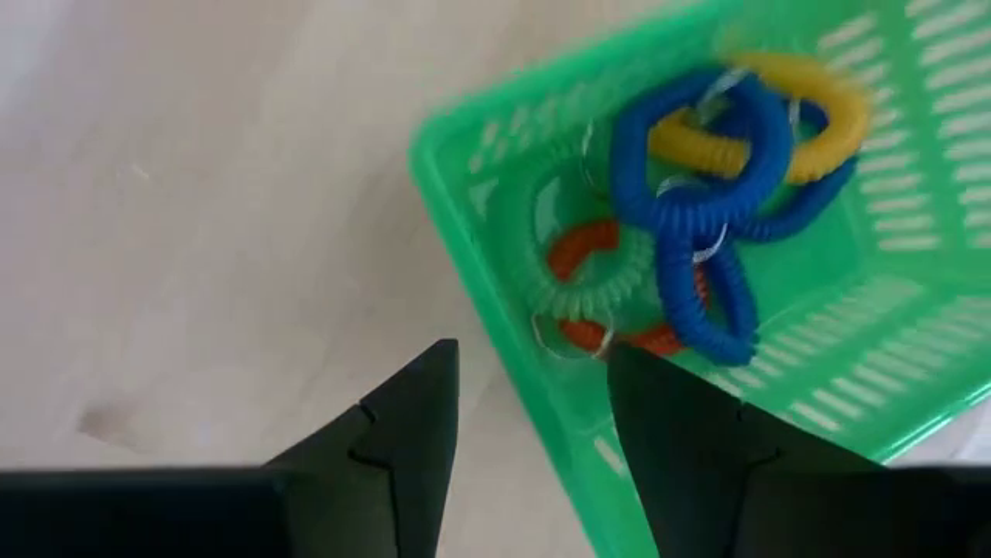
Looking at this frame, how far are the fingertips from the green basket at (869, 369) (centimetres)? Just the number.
10.6
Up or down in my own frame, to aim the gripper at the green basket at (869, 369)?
down
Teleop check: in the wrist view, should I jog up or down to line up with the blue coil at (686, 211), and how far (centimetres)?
2.6 up
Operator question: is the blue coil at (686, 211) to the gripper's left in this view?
No.
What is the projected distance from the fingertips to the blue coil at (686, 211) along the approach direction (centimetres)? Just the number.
2.9
